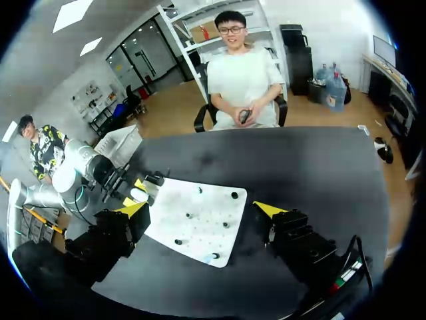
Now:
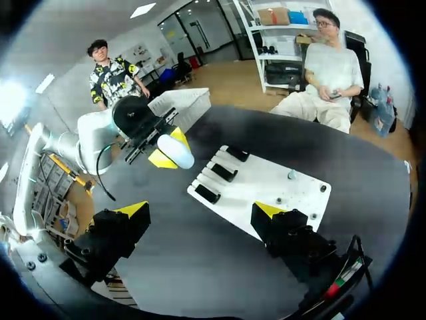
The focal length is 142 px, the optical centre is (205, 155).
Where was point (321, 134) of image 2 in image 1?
[236, 139]
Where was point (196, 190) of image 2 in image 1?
hidden
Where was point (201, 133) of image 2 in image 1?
[133, 168]
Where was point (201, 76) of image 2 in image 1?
[151, 106]
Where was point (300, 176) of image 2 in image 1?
[208, 188]
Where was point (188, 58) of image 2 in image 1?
[137, 89]
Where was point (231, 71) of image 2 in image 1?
[178, 95]
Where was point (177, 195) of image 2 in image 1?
hidden
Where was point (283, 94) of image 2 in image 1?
hidden
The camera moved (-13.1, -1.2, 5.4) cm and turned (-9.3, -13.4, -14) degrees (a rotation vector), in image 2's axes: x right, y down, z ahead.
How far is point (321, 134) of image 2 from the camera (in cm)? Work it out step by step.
Match in image 1: (236, 139)
Lens distortion: too large to triangulate
Depth by eye ≈ 28.3 cm
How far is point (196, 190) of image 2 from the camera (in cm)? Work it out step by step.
Match in image 1: hidden, so can't triangulate
Depth by eye ≈ 30.2 cm
